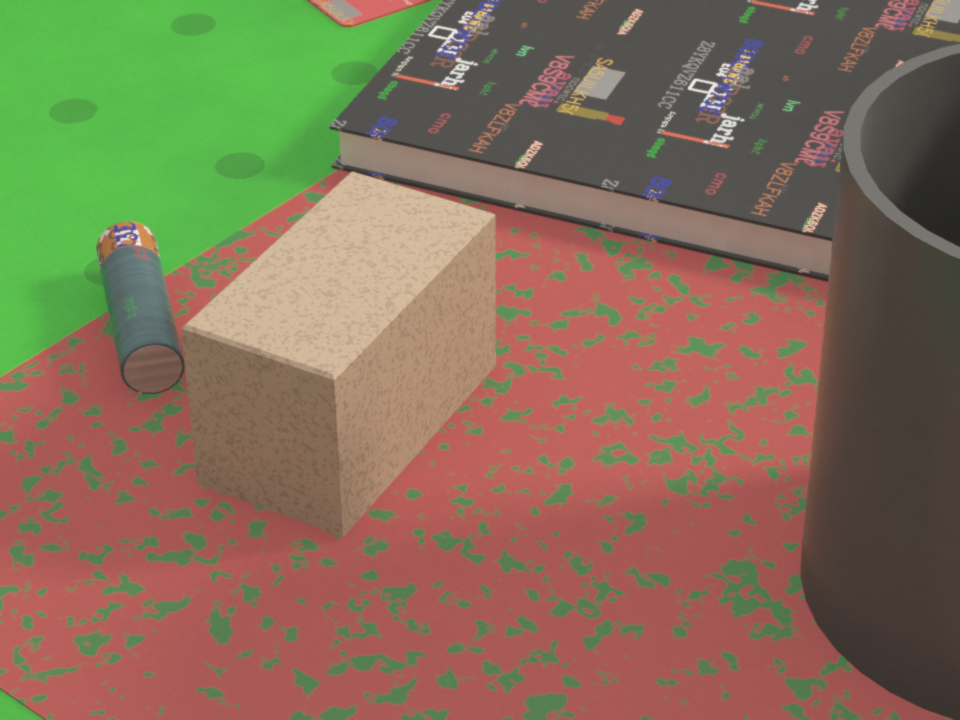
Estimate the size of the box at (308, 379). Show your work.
Real size ≈ 8.2 cm
Opposite edges: (212, 488), (465, 205)
Size in pixels = √((465 - 212)² + (488 - 205)²) = 380 px
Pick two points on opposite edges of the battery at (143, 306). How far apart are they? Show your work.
Real size ≈ 1.4 cm
Opposite edges: (109, 314), (169, 300)
Size in pixels = √((169 - 109)² + (314 - 300)²) = 62 px
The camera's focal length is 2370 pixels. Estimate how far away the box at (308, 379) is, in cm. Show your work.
Distance = focal length · real size / size in pixels = 2370 · 8.2 / 380 = 51.1 cm
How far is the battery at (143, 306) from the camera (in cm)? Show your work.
Distance = focal length · real size / size in pixels = 2370 · 1.4 / 62 = 53.5 cm
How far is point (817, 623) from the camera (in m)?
0.470
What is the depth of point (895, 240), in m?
0.403
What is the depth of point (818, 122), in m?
0.598
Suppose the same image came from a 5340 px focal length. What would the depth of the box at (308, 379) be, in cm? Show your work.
Distance = focal length · real size / size in pixels = 5340 · 8.2 / 380 = 115.2 cm
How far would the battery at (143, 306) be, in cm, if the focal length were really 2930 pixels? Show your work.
Distance = focal length · real size / size in pixels = 2930 · 1.4 / 62 = 66.2 cm
